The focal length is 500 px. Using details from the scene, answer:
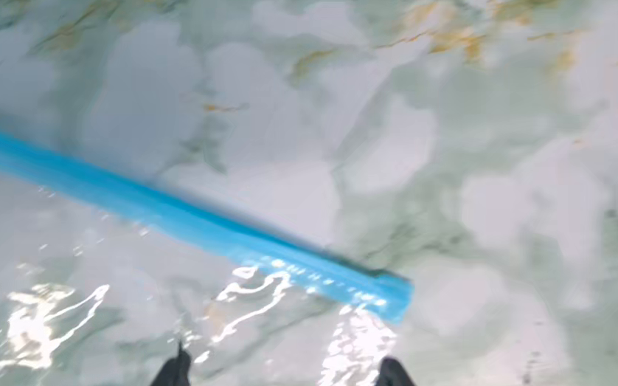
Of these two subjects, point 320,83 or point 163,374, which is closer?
point 163,374

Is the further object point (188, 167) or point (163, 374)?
point (188, 167)

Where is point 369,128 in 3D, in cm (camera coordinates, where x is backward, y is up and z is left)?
(-19.0, 2.4, -2.3)

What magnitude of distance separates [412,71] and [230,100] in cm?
7.0

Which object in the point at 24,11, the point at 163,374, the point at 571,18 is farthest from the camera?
the point at 571,18

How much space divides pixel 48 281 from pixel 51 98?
6.4 cm

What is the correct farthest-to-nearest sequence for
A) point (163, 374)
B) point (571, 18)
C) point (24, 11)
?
point (571, 18), point (24, 11), point (163, 374)

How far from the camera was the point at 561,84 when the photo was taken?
0.195 m

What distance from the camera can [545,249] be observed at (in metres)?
0.201

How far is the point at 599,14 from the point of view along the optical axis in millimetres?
194

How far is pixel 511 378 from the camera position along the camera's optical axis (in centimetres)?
20.5

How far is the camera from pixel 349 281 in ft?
0.635

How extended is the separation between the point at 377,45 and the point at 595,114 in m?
0.088

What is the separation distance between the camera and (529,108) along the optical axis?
195mm

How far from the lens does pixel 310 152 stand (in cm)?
18.8

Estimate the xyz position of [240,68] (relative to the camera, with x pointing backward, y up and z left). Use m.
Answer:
(-0.182, 0.045, 0.026)

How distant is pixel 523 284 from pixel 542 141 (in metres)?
0.051

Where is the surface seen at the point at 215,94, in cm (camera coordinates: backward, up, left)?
(-18.3, 3.6, 3.5)

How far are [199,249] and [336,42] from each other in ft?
0.294

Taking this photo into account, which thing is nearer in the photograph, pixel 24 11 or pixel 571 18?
pixel 24 11

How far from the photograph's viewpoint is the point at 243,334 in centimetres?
19.3

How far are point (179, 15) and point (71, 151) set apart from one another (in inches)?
2.47

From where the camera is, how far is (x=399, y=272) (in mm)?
196
